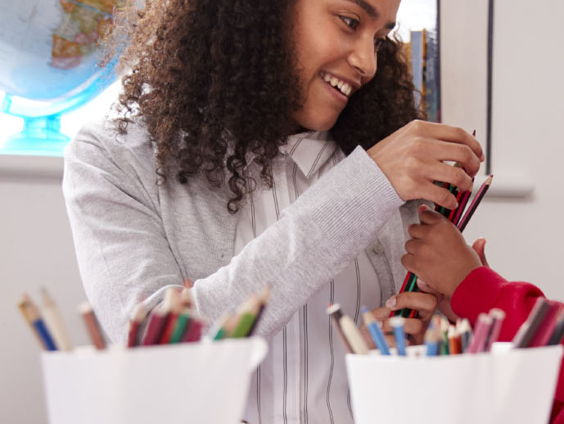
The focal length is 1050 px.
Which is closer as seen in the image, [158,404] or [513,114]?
[158,404]

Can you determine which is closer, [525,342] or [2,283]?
[525,342]

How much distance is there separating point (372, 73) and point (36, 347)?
64cm

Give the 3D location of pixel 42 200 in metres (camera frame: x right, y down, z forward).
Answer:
(-0.33, -0.02, 1.55)

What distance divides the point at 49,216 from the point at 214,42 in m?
0.43

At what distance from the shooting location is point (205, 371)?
496 mm

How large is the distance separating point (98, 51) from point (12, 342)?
0.43m

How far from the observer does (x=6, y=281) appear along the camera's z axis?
154 centimetres

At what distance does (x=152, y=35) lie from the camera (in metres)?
1.35

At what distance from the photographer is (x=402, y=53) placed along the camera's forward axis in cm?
147

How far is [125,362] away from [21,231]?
110cm

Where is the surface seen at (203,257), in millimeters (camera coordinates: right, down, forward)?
(-86, 51, 1217)

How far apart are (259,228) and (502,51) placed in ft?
1.96

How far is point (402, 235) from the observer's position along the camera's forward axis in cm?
133

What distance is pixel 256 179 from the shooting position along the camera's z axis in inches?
50.3

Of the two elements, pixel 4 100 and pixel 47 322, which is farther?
pixel 4 100

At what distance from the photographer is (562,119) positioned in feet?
5.47

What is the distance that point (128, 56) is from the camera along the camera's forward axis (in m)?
1.38

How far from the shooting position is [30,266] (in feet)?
5.07

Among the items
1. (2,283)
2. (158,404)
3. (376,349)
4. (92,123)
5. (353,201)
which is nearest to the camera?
(158,404)

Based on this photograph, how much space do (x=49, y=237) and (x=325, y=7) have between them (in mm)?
563

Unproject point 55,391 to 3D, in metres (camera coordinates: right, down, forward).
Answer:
(-0.10, 0.08, 0.50)

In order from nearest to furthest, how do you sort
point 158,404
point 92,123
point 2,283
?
point 158,404 → point 92,123 → point 2,283
